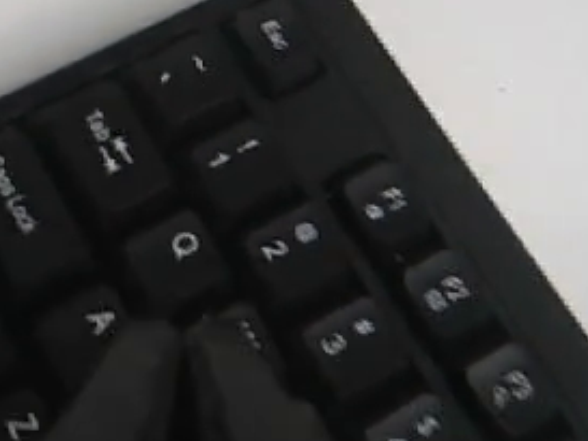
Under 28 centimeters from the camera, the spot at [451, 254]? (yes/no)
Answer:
Yes
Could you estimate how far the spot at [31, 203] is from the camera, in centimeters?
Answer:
About 17.7 centimeters
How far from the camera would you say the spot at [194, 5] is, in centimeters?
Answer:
About 19.8 centimeters
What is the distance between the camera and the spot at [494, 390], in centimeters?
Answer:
About 18.3 centimeters
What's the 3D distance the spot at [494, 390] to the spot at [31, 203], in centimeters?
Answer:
About 8.3 centimeters
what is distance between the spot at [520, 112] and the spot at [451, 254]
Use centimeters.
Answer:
About 5.3 centimeters
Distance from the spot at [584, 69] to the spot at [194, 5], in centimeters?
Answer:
About 8.9 centimeters
